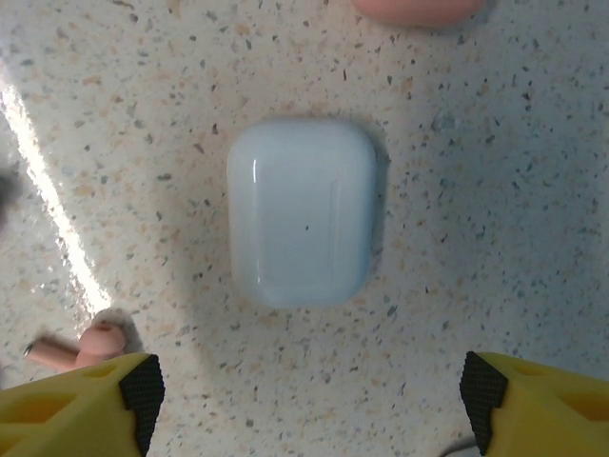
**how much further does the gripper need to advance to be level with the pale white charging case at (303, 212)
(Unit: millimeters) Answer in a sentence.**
The along-axis distance from the fingertips to the pale white charging case at (303, 212) works out to 30 mm.

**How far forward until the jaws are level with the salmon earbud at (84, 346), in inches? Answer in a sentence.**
The axial distance from the jaws to the salmon earbud at (84, 346) is 0.9 in.

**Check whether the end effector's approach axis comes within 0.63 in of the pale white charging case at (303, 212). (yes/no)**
no

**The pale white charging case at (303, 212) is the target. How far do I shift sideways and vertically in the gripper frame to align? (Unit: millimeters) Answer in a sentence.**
The alignment correction needed for the pale white charging case at (303, 212) in gripper coordinates is 2 mm to the left and 30 mm up.

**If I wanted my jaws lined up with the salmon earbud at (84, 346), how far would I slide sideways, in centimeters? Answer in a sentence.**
The off-center distance of the salmon earbud at (84, 346) from the gripper centerline is 7.4 cm to the left.

